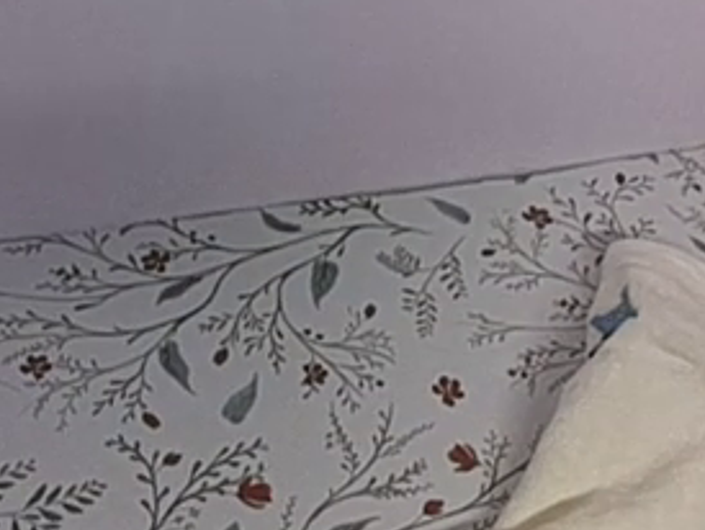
Out of the point at x=153, y=91 and the point at x=598, y=294, the one further from the camera is the point at x=598, y=294.
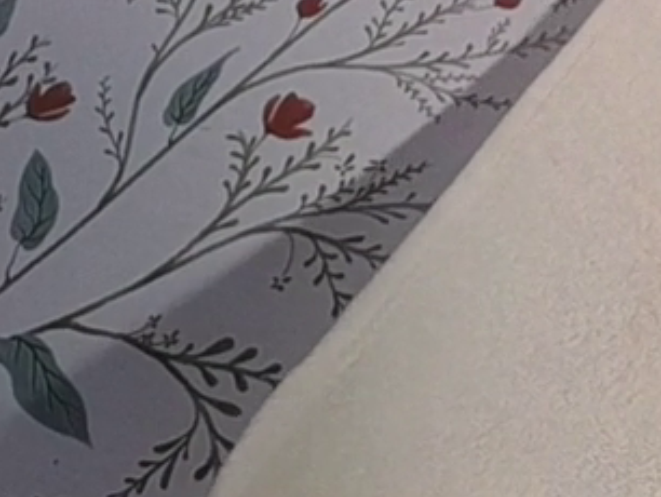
Out of the point at x=437, y=459 and the point at x=160, y=111, the one further from the camera is the point at x=160, y=111.
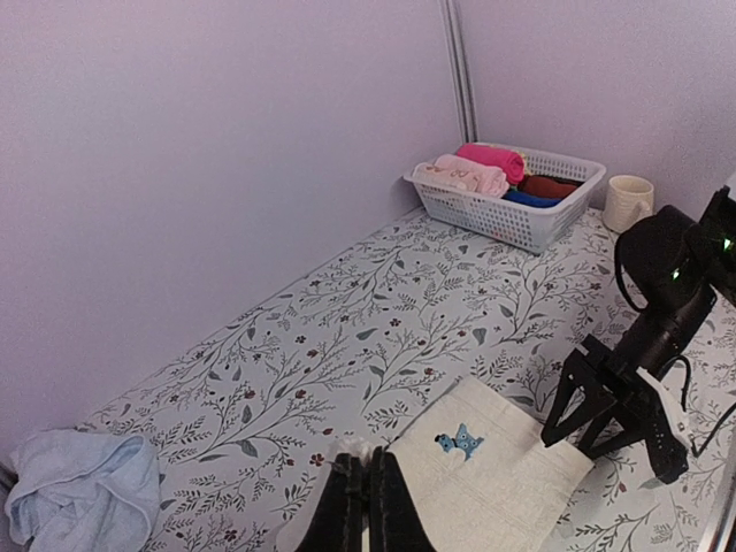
Out of the point at x=598, y=345 and the point at x=255, y=77, the one further from the camera is the point at x=255, y=77.
